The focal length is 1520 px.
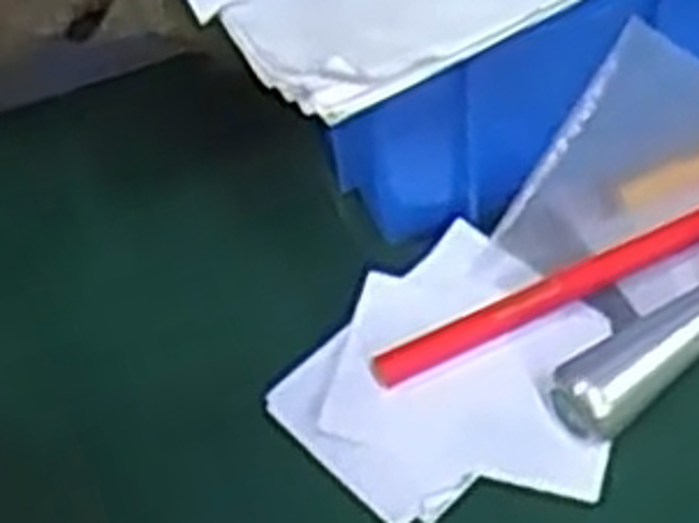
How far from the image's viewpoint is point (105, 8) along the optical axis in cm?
40.5

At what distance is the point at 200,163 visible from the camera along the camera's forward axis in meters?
0.45

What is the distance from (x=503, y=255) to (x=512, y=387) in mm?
37

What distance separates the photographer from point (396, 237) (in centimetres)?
42.6

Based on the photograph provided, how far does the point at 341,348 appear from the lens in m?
0.41

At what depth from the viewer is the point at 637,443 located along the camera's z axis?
38.7 centimetres

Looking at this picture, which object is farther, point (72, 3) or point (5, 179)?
point (5, 179)

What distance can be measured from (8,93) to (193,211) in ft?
0.26

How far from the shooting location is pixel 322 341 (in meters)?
0.41

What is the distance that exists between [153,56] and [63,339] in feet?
0.35

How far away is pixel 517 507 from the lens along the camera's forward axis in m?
0.38

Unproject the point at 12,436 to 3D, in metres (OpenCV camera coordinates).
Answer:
(-0.089, 0.047, 0.411)

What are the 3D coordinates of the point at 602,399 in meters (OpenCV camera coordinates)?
(0.063, 0.035, 0.377)

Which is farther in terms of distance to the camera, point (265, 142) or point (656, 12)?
point (265, 142)

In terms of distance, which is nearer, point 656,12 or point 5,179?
point 656,12

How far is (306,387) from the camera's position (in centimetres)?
40.2

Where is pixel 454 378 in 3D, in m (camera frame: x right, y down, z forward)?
(0.028, 0.031, 0.397)

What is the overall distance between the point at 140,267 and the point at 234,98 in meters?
0.06

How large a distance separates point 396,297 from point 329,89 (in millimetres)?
87

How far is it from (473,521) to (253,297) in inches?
3.54

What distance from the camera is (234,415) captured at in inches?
15.83
